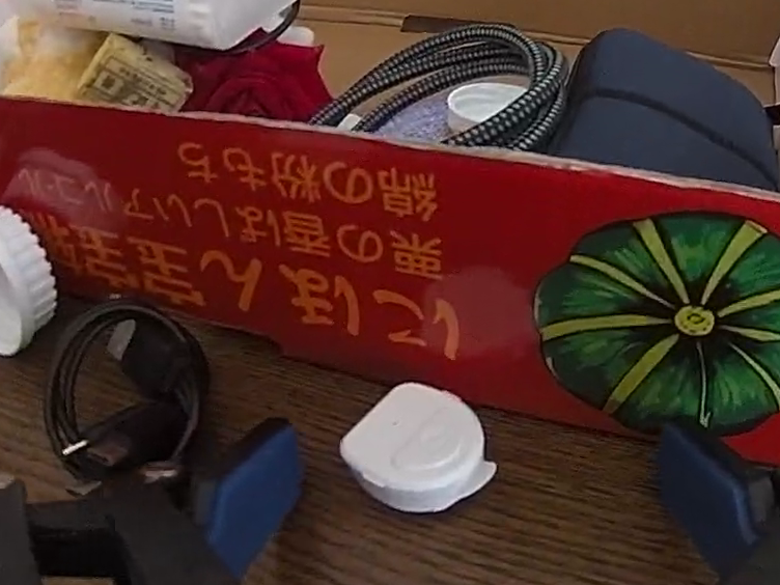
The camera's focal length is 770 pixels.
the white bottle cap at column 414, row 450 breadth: 2.8 centimetres
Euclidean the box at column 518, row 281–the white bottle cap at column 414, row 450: 4.1 centimetres
